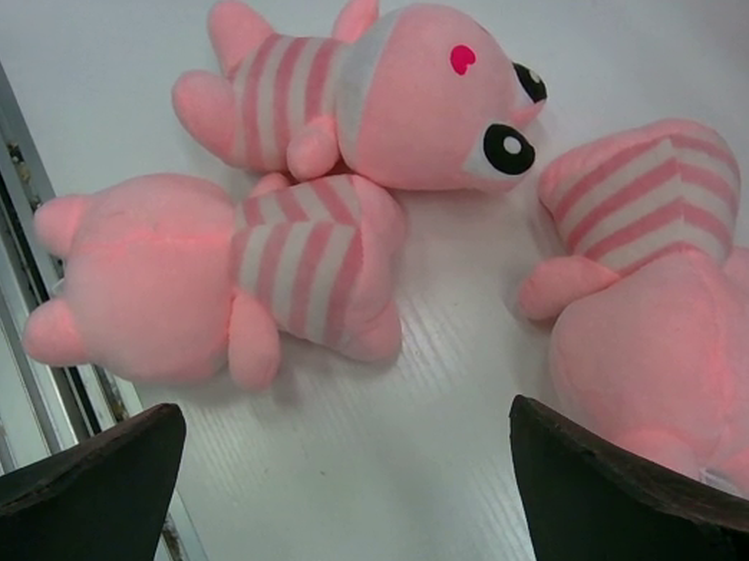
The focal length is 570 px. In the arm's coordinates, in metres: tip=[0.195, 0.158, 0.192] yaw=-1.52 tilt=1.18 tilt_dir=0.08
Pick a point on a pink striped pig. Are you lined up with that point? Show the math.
Pink striped pig: pixel (411, 98)
Going straight down, the gripper lands at: (380, 467)
Error right in the image ≈ 0.022 m
Error up in the image ≈ 0.165 m
Image right, in the arm's axes = (cos(yaw), sin(yaw)) = (cos(-1.52), sin(-1.52)) = (0.051, -0.999)
Image up, in the arm's axes = (-sin(yaw), cos(yaw)) = (0.999, 0.051)
Move = error right × image right + error up × image up = 0.022 × (0.051, -0.999) + 0.165 × (0.999, 0.051) = (0.166, -0.014) m
Goal = tip + move = (0.195, 0.158) + (0.166, -0.014) = (0.361, 0.144) m
Distance to move = √(0.166² + (-0.014)²) = 0.167 m
Lined up (within 0.02 m)? 0.167 ≥ 0.02, so no
